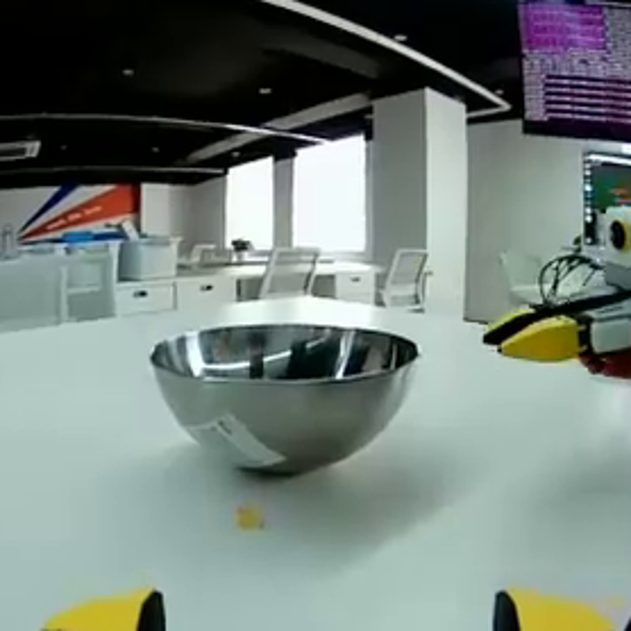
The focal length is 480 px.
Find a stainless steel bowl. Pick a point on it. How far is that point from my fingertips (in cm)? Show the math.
Where the fingertips would meet: at (323, 552), depth ≈ 12.4 cm
Stainless steel bowl: at (282, 393), depth ≈ 27.3 cm
Forward = object depth - fingertip depth = 27.3 - 12.4 = 14.9 cm
Right of the fingertips ≈ -2.6 cm
Down from the fingertips ≈ -3.6 cm
Total distance = sqrt(forward^2 + right^2 + down^2) = sqrt(14.9^2 + (-2.6)^2 + (-3.6)^2) = 15.5 cm
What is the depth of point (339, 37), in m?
3.242
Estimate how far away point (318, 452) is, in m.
0.303
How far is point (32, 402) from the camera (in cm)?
48.7
